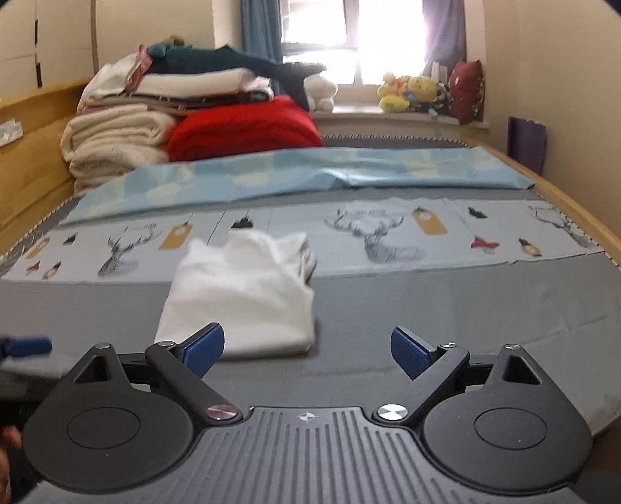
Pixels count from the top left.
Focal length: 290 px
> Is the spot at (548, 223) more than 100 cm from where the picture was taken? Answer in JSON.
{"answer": false}
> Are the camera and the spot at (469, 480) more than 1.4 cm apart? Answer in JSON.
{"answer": true}
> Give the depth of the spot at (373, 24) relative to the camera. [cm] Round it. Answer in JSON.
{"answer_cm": 171}
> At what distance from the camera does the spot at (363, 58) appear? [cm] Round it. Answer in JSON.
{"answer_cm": 191}
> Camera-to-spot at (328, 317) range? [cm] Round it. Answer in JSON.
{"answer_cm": 43}
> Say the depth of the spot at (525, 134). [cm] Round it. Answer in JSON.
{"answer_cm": 105}
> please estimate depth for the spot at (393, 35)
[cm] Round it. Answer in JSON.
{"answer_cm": 173}
